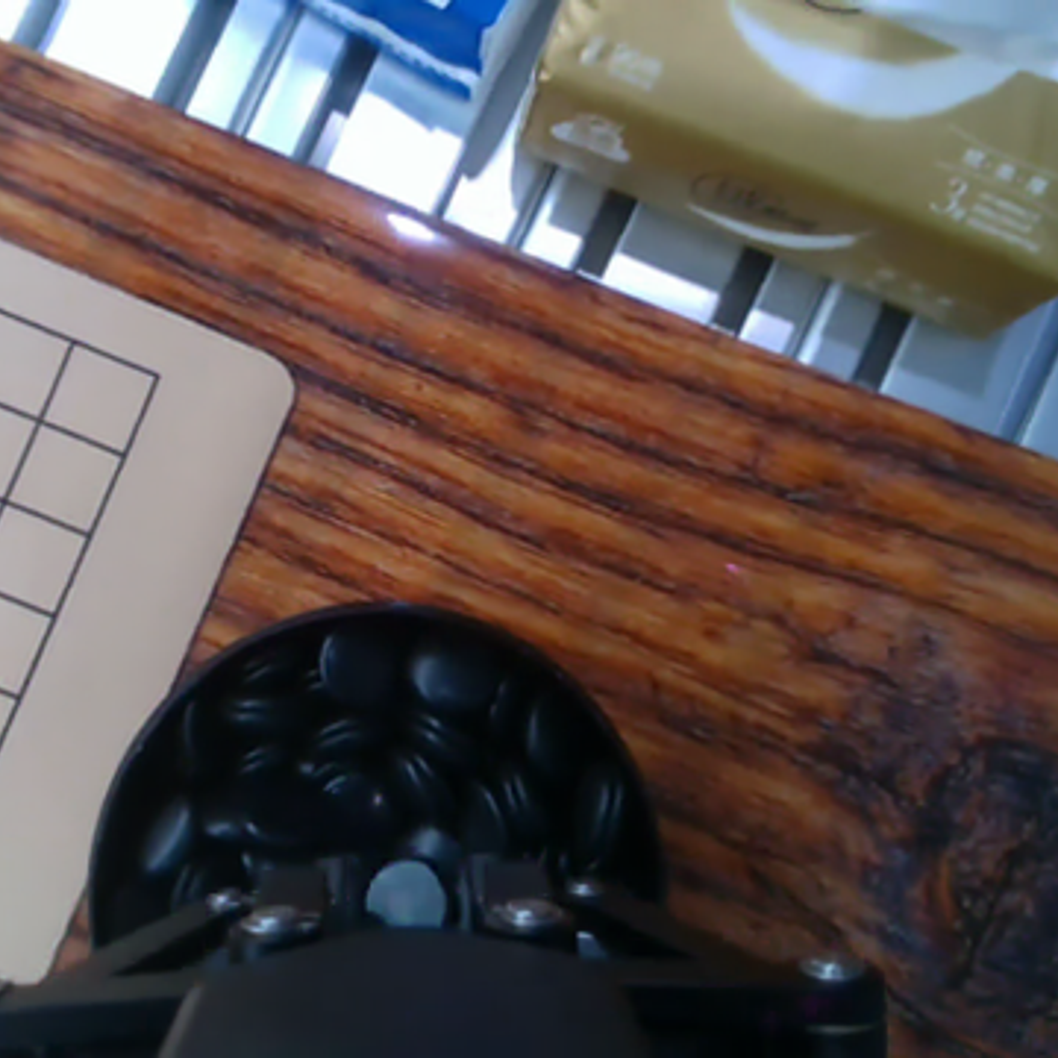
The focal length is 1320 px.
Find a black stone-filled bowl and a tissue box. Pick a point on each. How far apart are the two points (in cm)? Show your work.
Black stone-filled bowl: at (380, 736), depth: about 30.3 cm
Tissue box: at (891, 145), depth: about 30.0 cm
Difference across the image: about 17.6 cm
Depth difference = 30.3 - 30.0 = 0.3 cm
Straight-line distance = sqrt(difference across the image^2 + depth difference^2) = sqrt(17.6^2 + 0.3^2) = 17.6 cm
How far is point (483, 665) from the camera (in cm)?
30.2
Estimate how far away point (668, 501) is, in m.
0.349
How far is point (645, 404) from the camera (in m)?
0.350
